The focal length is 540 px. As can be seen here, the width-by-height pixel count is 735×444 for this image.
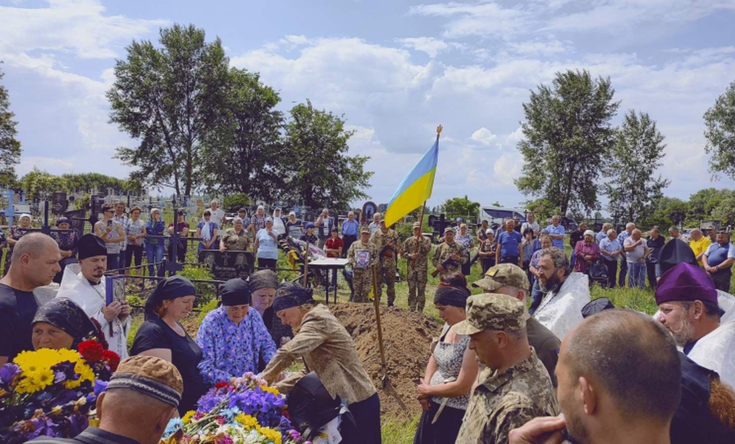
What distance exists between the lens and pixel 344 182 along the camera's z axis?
40812 millimetres

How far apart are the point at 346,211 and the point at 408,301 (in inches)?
1037

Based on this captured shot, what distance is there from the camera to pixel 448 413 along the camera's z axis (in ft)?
12.5

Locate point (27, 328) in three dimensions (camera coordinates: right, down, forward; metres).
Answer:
(-2.10, 0.66, 3.35)

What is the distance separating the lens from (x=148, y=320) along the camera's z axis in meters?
3.91

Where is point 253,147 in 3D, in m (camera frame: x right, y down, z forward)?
(-8.68, -5.65, 41.41)

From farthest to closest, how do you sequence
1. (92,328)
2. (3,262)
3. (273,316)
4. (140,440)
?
(3,262) → (273,316) → (92,328) → (140,440)

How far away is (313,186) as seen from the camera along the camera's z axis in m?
40.4

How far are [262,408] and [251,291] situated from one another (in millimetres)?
2270

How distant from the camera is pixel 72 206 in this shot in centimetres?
2366

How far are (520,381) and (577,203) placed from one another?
40611 millimetres

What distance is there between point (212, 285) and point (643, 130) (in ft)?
127

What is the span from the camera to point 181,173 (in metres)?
40.4

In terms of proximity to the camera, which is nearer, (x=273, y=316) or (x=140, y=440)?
(x=140, y=440)

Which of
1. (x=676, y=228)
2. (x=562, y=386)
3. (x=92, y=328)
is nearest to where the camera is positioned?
(x=562, y=386)

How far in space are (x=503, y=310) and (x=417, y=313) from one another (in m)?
7.40

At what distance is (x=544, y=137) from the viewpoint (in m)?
40.0

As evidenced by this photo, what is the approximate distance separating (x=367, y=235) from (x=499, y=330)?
28.8 ft

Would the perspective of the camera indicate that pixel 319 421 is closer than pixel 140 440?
No

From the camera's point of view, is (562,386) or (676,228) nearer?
(562,386)

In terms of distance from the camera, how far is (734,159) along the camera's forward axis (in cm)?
3672

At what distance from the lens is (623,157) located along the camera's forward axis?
3997 cm

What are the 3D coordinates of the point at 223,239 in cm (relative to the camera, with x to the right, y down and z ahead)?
(-316, 38, 1192)
